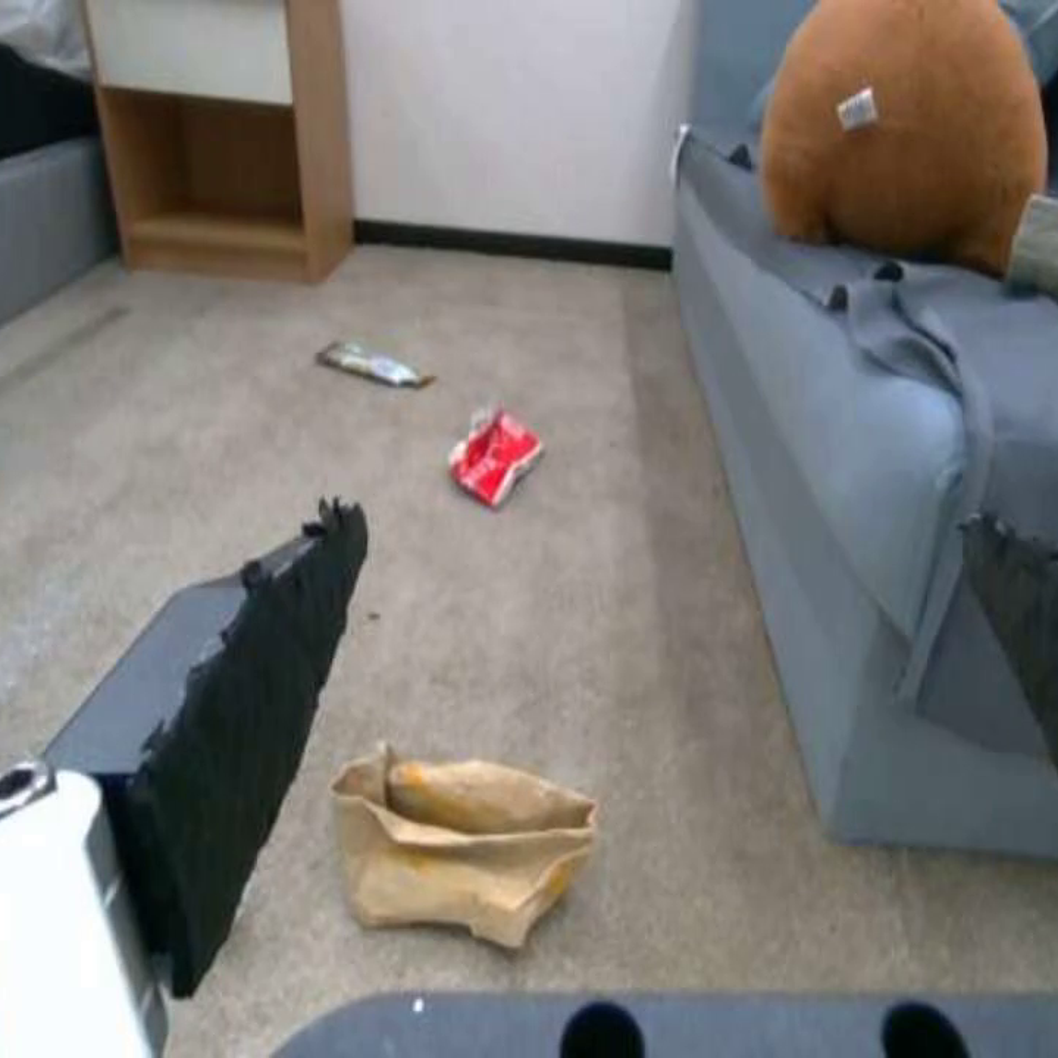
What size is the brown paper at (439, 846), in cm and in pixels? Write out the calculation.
True size ≈ 17.8 cm
Edges: (334, 829), (581, 869)
Apparent size = sqrt((581 - 334)^2 + (869 - 829)^2) = 250 px
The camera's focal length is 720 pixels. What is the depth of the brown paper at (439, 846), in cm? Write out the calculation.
Distance = focal length * true size / apparent size = 720 * 17.8 / 250 = 51.3 cm
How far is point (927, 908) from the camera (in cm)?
57.2
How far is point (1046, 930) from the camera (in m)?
0.57
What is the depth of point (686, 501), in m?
1.02
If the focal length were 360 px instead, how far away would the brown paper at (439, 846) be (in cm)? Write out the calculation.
Distance = focal length * true size / apparent size = 360 * 17.8 / 250 = 25.6 cm
